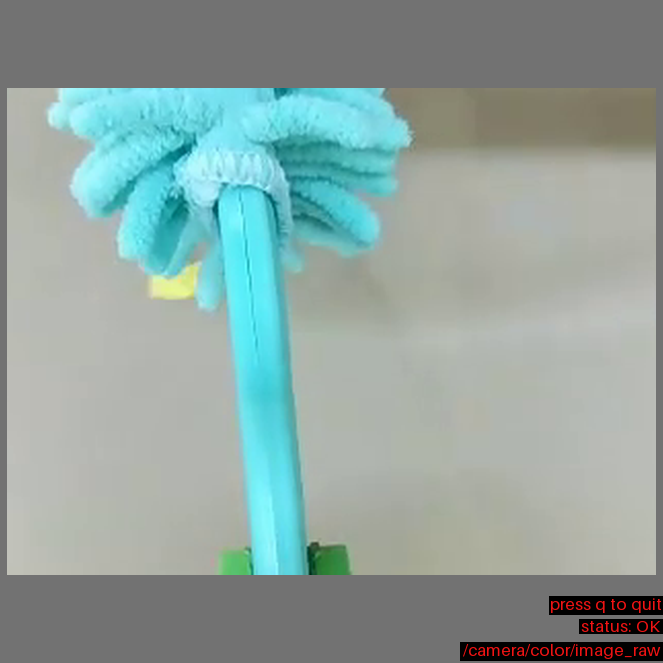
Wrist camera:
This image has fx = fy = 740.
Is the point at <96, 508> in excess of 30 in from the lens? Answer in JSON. {"answer": false}
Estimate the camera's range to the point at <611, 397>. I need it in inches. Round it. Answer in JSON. {"answer_in": 15}
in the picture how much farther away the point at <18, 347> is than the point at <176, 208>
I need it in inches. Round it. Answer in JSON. {"answer_in": 11}
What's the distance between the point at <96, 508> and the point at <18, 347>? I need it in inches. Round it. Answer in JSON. {"answer_in": 4}
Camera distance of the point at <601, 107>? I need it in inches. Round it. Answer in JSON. {"answer_in": 15}
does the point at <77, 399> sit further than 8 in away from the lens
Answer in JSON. {"answer": true}
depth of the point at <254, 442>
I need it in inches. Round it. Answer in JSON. {"answer_in": 5}
